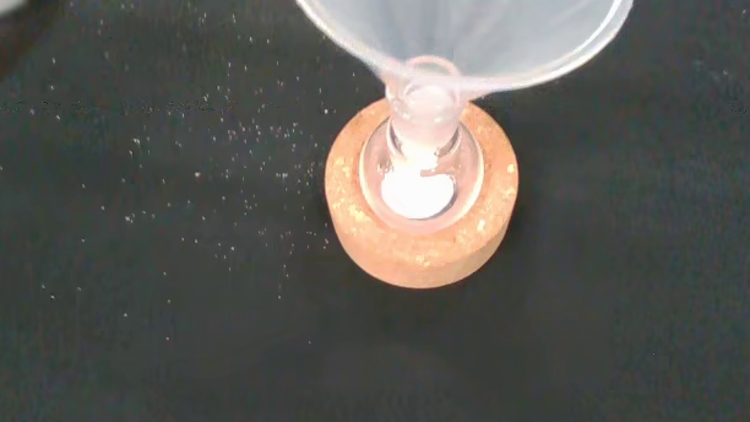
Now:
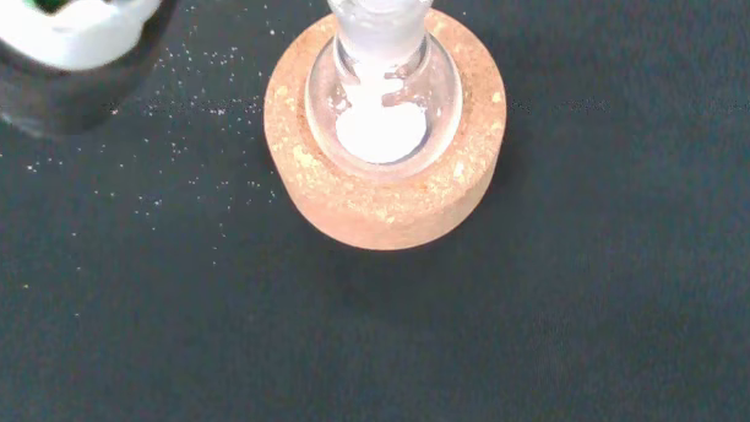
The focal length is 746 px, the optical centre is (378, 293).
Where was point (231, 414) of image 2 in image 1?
[293, 420]
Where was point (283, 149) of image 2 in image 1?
[341, 207]
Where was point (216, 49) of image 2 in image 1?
[280, 124]
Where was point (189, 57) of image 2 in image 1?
[258, 130]
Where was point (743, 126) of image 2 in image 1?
[710, 192]
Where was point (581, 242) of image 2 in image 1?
[579, 283]
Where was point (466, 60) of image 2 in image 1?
[486, 139]
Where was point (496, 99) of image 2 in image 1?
[510, 170]
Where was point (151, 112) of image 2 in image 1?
[227, 174]
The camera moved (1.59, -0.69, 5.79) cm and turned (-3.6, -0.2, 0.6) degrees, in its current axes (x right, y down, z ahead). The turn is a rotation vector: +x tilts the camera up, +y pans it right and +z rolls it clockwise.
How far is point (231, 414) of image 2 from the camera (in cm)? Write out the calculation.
Match in image 1: (293, 420)
Lens distortion: small
Corrected for the turn = (293, 420) rotated by (3.6, 0.2, -0.6) degrees = (297, 373)
Parallax in x = 297 - 231 = 66 px
Pixels from centre = 297 - 378 = -81 px
Depth = (focal length * move right - pixels from centre * move ahead) / parallax = (746 * 1.59 - (-81) * 5.79) / 66 = (1186.14 - (-468.99)) / 66 = 1655.13 / 66 = 25.1 cm
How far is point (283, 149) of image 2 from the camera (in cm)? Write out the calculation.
Match in image 1: (341, 207)
Lens distortion: small
Corrected for the turn = (341, 207) rotated by (3.6, 0.2, -0.6) degrees = (342, 159)
Parallax in x = 342 - 283 = 59 px
Pixels from centre = 342 - 378 = -36 px
Depth = (focal length * move right - pixels from centre * move ahead) / parallax = (746 * 1.59 - (-36) * 5.79) / 59 = (1186.14 - (-208.44)) / 59 = 1394.58 / 59 = 23.6 cm
